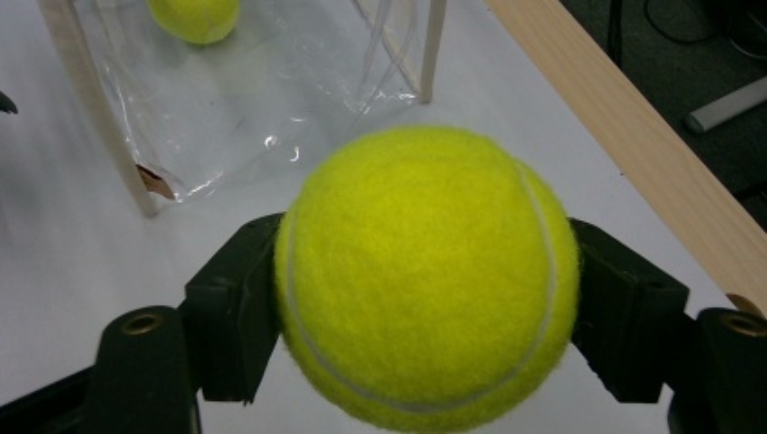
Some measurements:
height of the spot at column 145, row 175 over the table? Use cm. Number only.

5.2

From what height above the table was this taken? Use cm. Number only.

27.4

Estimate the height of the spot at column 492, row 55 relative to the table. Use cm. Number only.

0.0

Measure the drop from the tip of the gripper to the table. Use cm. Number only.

16.7

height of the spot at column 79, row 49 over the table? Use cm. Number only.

13.9

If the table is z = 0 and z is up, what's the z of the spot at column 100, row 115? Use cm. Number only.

10.5

